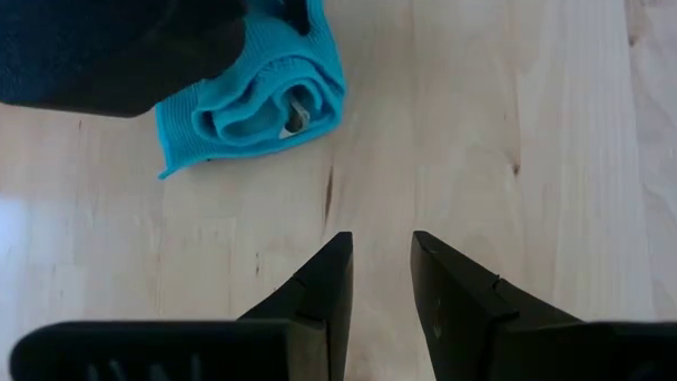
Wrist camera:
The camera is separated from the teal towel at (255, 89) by 6 inches.
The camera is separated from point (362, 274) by 7 inches.
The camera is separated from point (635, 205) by 6 inches.
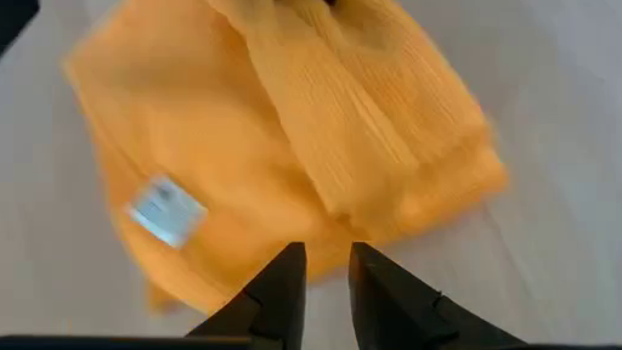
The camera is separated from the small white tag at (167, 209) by 6 inches.
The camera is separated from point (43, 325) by 7 inches.
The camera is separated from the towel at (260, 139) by 6 inches.
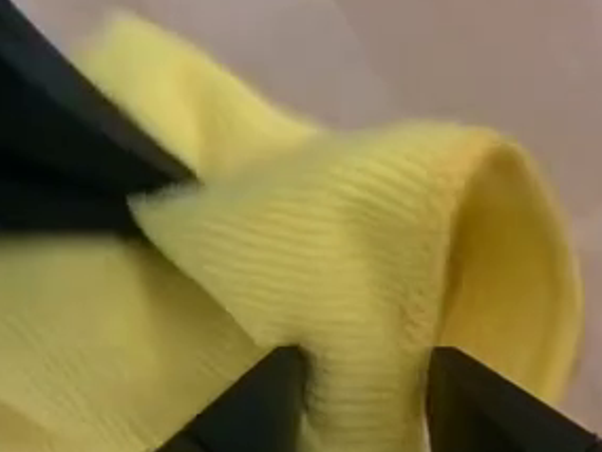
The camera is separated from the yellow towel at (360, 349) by 4 inches.
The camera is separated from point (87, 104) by 4 inches.
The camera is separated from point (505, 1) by 6 inches.
